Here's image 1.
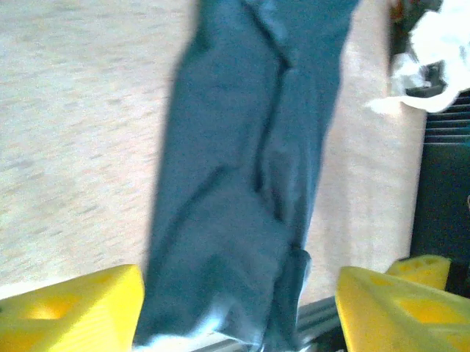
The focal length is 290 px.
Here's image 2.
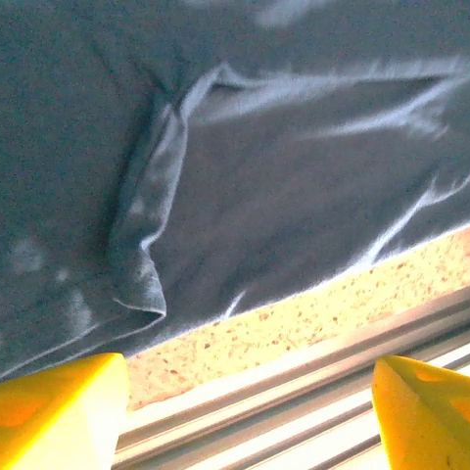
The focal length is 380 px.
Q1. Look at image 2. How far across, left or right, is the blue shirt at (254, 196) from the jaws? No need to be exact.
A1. 2mm to the right, roughly.

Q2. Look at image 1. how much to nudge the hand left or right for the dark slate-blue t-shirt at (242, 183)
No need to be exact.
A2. Around 3mm to the right.

